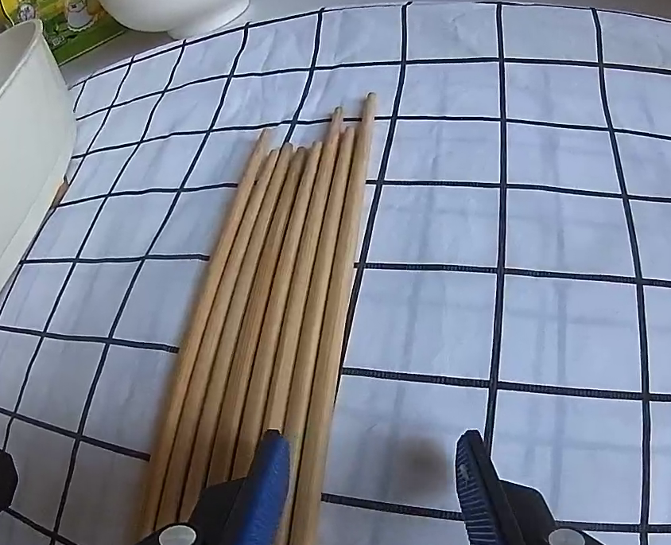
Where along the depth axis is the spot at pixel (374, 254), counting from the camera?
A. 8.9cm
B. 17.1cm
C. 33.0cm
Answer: B.
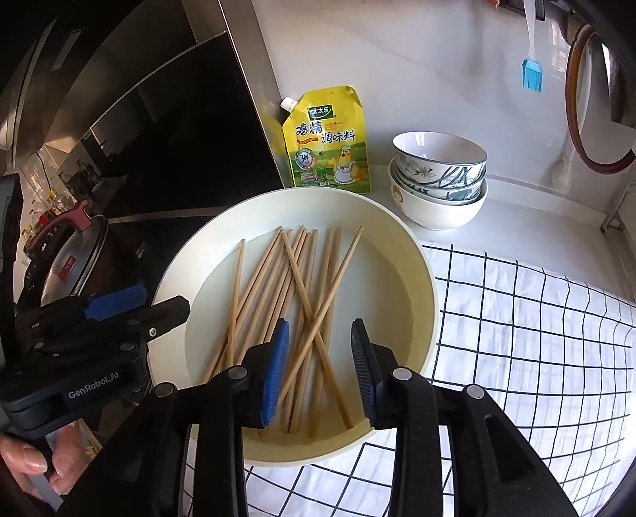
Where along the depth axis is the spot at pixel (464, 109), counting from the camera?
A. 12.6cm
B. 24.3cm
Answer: B.
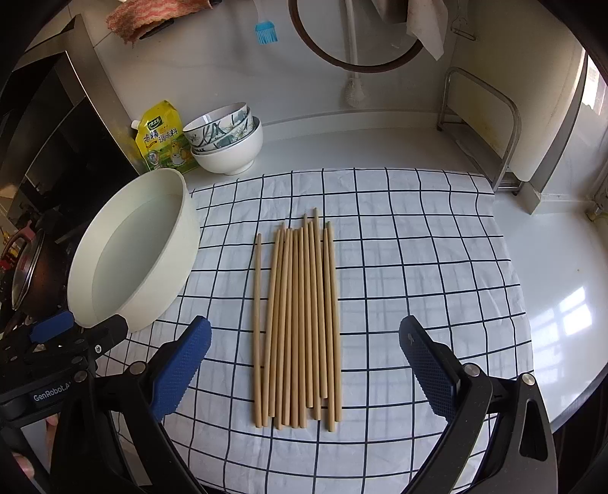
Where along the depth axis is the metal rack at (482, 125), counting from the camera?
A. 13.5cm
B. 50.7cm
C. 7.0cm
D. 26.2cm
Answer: D.
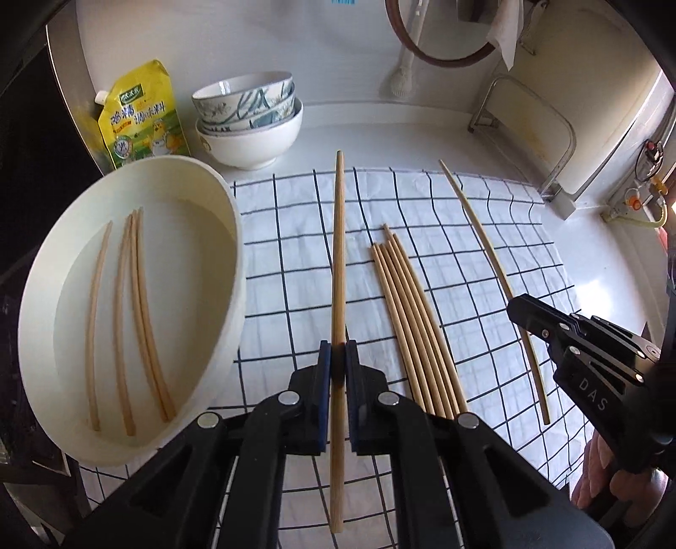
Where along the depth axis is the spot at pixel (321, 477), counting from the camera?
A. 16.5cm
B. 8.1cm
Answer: A.
